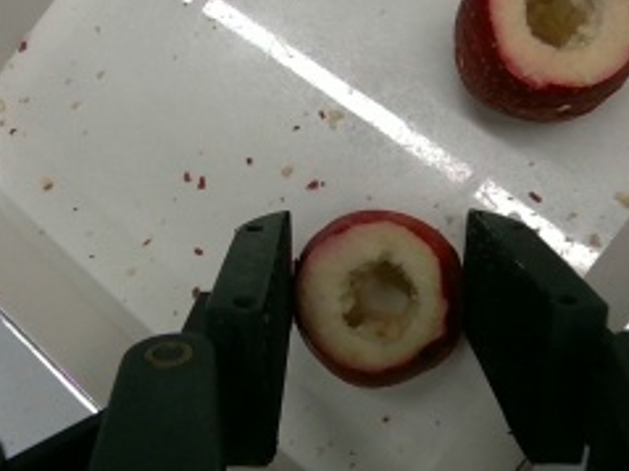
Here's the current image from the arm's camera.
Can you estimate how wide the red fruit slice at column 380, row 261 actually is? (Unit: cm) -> The red fruit slice at column 380, row 261: about 2.3 centimeters.
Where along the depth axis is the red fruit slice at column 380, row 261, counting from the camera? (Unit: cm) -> Somewhere near 8.3 centimeters.
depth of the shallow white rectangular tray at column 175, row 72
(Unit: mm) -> 129 millimeters or so.
